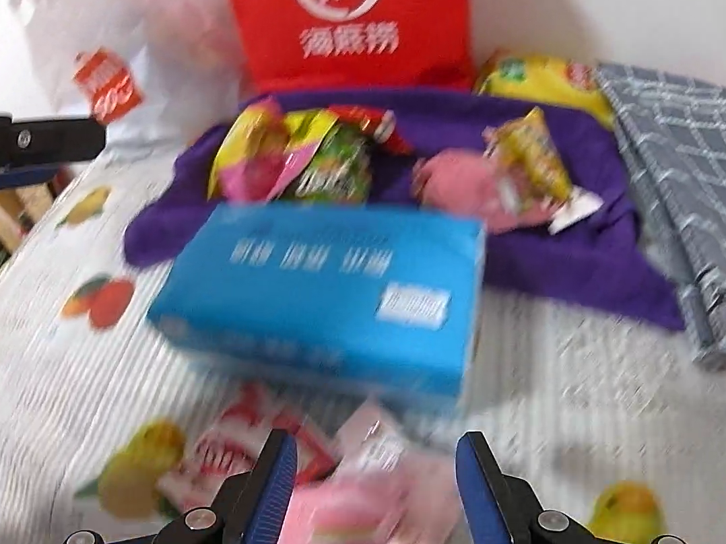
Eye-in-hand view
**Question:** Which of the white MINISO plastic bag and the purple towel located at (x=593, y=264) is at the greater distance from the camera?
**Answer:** the white MINISO plastic bag

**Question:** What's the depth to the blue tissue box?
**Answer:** 6.7 in

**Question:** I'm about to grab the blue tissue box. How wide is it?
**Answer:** 3.5 in

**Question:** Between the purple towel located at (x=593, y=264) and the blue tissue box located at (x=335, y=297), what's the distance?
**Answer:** 5.5 in

